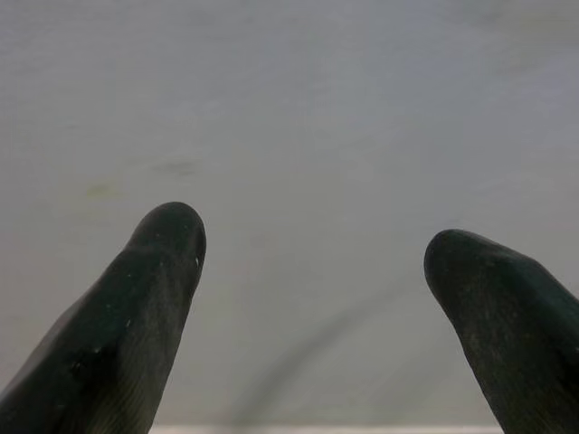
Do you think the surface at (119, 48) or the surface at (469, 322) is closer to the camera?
surface at (469, 322)

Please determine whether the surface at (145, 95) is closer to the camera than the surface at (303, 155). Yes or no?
yes

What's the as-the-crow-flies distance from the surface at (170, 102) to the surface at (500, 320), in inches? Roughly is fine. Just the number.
10

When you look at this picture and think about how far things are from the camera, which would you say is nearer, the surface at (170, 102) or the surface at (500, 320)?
surface at (500, 320)

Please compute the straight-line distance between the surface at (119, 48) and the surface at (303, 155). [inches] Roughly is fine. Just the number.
6

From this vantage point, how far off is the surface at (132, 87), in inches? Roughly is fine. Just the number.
10

